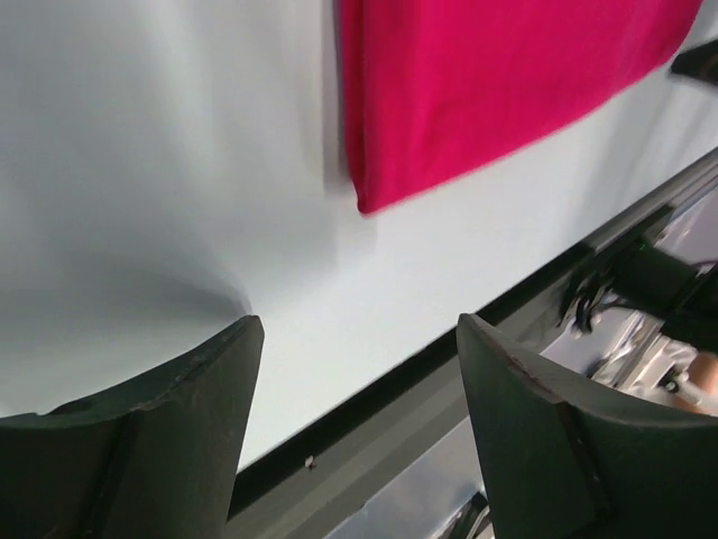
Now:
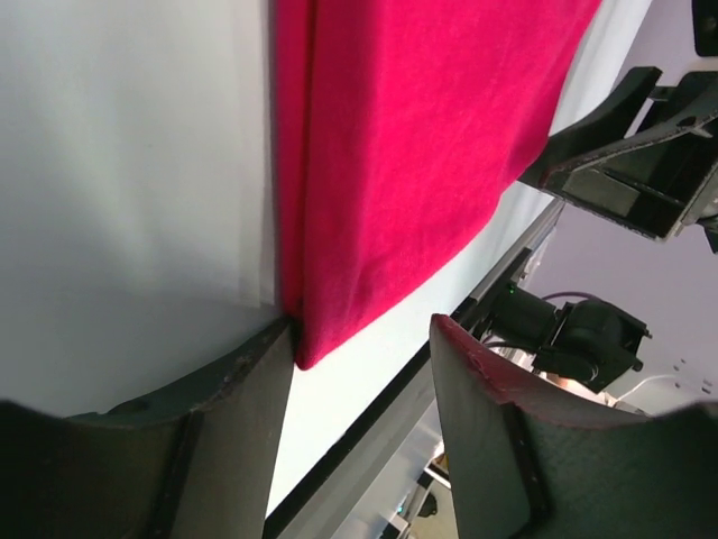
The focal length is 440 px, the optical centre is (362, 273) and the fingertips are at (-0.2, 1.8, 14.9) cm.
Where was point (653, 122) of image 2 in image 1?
out of view
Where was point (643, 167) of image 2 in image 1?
out of view
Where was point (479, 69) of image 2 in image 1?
out of view
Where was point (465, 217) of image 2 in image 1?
[570, 84]
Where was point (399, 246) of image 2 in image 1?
[478, 97]
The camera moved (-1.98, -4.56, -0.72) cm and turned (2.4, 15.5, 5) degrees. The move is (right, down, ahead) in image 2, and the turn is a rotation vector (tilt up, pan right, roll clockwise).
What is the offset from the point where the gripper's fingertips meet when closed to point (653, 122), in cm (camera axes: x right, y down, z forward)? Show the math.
In image 1: out of view, so can't triangulate
Depth ≈ 27.7 cm
Right of the camera ≈ 18.6 cm
Down from the camera ≈ -9.6 cm
Offset = (right, down, depth) − fingertips = (18.6, -9.6, 27.7) − (-0.2, 1.8, 14.9) = (18.8, -11.4, 12.8) cm
Between the fingers? no
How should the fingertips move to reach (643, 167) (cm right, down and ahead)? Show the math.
In image 1: out of view, so can't triangulate
Depth ≈ 27.3 cm
Right of the camera ≈ 17.6 cm
Down from the camera ≈ -6.6 cm
Offset = (right, down, depth) − fingertips = (17.6, -6.6, 27.3) − (-0.2, 1.8, 14.9) = (17.8, -8.4, 12.4) cm
Between the fingers? no
